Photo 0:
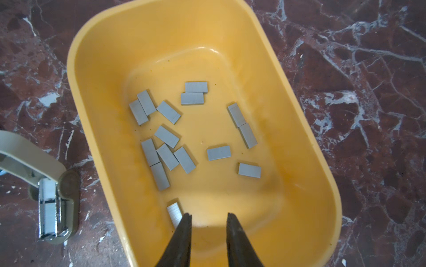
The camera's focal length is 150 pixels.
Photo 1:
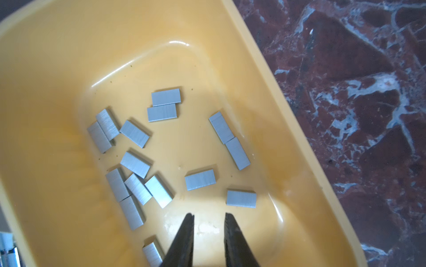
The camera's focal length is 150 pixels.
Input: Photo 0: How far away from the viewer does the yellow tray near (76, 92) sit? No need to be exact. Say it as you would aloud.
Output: Eleven centimetres
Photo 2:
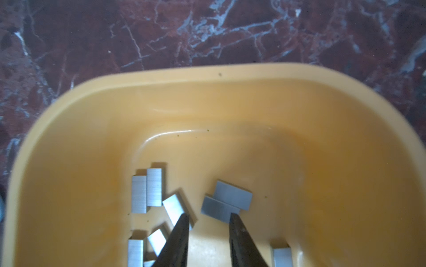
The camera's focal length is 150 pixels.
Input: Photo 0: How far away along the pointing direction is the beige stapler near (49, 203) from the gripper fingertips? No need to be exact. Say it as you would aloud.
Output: Four centimetres
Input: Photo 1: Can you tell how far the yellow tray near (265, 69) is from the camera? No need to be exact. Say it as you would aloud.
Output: Eight centimetres
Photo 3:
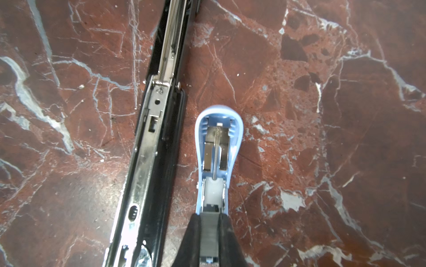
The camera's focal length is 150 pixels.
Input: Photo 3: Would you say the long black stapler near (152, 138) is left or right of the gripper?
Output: Left
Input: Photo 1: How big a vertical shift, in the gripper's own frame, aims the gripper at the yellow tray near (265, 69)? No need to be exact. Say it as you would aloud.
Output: Eight centimetres up
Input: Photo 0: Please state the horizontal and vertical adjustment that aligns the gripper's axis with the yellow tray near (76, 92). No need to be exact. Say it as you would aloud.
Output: Ten centimetres left; six centimetres up
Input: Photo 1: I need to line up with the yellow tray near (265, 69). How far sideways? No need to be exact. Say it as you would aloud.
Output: Three centimetres right
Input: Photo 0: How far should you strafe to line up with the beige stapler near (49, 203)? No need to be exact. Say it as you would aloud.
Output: Fifteen centimetres left
